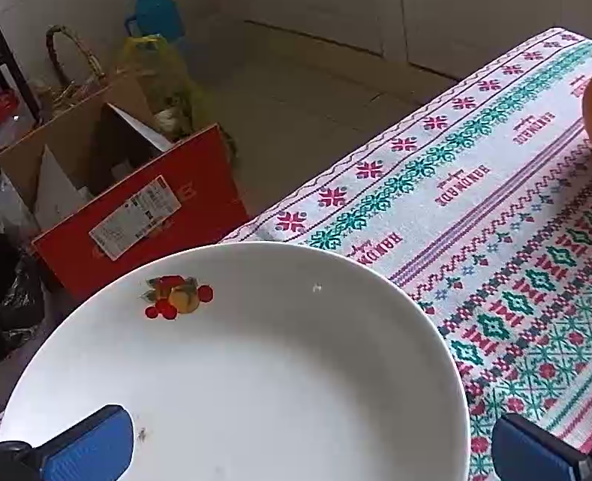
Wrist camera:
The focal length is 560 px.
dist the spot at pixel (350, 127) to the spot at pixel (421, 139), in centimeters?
Looks like 102.4 cm.
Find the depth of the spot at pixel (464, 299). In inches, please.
It's about 9.4 in away.
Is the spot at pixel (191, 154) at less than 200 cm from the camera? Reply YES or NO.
YES.
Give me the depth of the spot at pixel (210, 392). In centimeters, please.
Somewhere near 22.5 cm.
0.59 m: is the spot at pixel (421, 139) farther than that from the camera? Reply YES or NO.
NO.
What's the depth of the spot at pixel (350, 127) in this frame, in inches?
The depth is 52.0 in.
